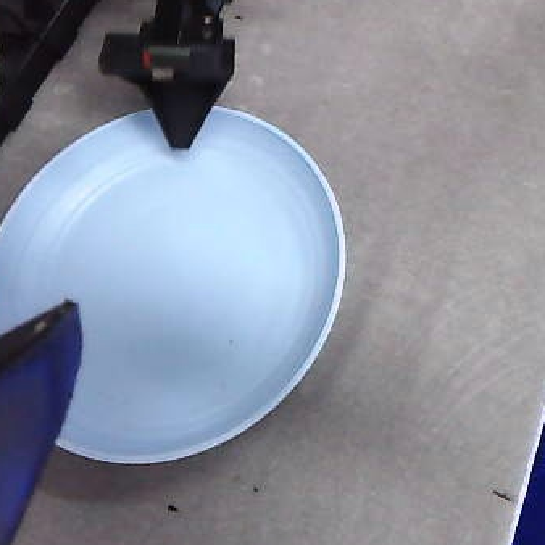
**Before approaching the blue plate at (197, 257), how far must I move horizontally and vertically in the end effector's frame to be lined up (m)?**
left: 0.075, then down: 0.119

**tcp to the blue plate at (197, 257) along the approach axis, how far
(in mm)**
259

